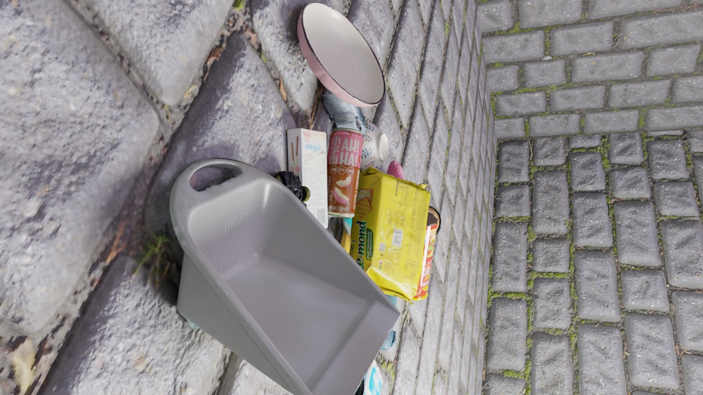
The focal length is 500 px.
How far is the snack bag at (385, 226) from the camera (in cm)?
95.7
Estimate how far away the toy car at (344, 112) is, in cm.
88.8
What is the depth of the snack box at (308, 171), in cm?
78.1
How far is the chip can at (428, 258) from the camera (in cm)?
121.2
